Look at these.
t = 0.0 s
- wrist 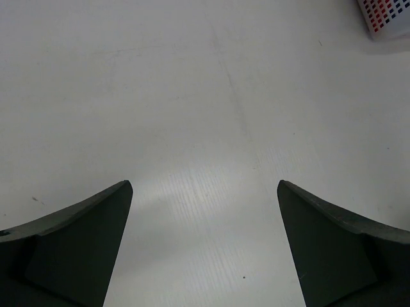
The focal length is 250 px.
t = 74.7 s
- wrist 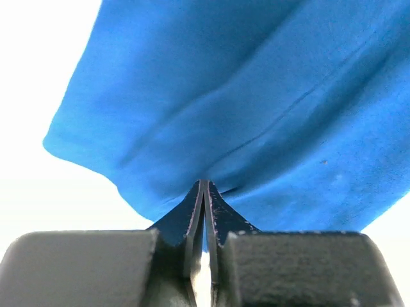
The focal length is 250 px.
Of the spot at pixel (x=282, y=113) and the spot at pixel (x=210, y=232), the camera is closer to the spot at pixel (x=210, y=232).
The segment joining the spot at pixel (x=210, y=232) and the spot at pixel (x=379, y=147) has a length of 109mm.
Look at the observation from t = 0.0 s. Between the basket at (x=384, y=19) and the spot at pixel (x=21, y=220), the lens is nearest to the spot at pixel (x=21, y=220).
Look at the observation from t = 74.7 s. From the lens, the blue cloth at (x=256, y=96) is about 131mm away.
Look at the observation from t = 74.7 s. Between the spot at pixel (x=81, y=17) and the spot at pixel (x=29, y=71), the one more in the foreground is the spot at pixel (x=81, y=17).
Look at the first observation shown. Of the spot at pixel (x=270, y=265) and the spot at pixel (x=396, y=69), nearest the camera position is the spot at pixel (x=270, y=265).
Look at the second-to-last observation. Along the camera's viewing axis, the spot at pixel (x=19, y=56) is 319mm out.
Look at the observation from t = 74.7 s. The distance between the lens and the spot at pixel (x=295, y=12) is 110mm.
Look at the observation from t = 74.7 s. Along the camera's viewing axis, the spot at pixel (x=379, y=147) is 127mm out.
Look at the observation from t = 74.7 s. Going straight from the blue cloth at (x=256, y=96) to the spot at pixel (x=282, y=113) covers 17mm.
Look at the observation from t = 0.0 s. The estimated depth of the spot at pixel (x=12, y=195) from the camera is 290mm.
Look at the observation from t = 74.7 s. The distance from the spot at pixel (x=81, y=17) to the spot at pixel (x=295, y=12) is 120mm.
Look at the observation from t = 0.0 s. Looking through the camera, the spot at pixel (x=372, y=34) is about 504mm away.
